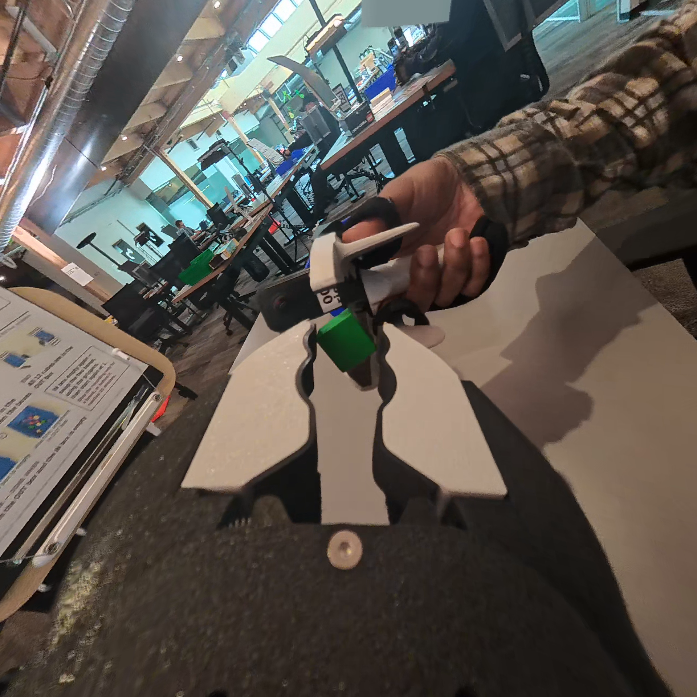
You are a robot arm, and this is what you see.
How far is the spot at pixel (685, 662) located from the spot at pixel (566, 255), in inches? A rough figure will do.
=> about 15 inches
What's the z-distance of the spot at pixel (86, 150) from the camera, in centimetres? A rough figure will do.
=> about 423 centimetres
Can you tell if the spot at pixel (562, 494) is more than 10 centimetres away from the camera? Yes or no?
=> no
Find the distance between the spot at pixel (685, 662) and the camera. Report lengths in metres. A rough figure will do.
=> about 0.15 metres
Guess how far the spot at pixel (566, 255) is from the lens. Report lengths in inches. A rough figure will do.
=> about 15 inches
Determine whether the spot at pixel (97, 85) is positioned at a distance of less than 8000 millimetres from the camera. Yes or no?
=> yes
